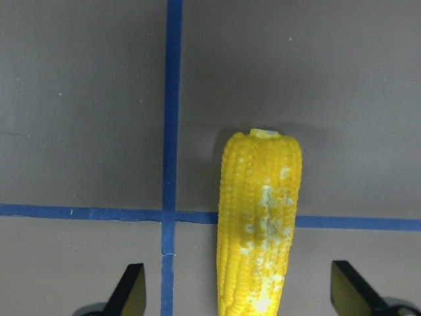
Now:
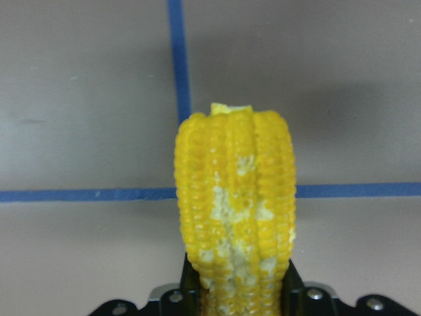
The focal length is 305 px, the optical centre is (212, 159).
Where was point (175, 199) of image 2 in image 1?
[151, 221]
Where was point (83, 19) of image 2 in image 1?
[73, 36]
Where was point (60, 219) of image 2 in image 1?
[27, 235]
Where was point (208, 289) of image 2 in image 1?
moved
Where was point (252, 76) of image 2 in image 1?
[238, 112]
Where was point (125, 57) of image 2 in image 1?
[114, 80]
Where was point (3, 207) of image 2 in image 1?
out of view
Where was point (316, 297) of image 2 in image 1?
on the gripper
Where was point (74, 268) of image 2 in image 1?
[39, 285]
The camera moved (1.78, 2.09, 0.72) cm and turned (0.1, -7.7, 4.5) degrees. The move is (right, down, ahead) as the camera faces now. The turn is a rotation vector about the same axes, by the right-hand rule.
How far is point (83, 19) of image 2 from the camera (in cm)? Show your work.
Same point in image 1: (73, 36)
Lens distortion: small
Corrected for the turn = (73, 36) rotated by (-0.1, 7.7, -4.5) degrees = (111, 52)
Shift in y = 52 - 19 = 33 px
Pixels from centre = 52 - 159 = -107 px
Depth = (focal length · move down - pixels from centre · move ahead) / shift = (305 · 2.09 - (-107) · 0.72) / 33 = (637.45 - (-77.04)) / 33 = 714.49 / 33 = 21.7 cm
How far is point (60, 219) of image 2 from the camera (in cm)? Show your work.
Same point in image 1: (27, 235)
Lens distortion: small
Corrected for the turn = (27, 235) rotated by (-0.1, 7.7, -4.5) degrees = (85, 242)
Shift in x = 85 - 60 = 25 px
Pixels from centre = 85 - 212 = -127 px
Depth = (focal length · move right - pixels from centre · move ahead) / shift = (305 · 1.78 - (-127) · 0.72) / 25 = (542.9 - (-91.44)) / 25 = 634.34 / 25 = 25.4 cm
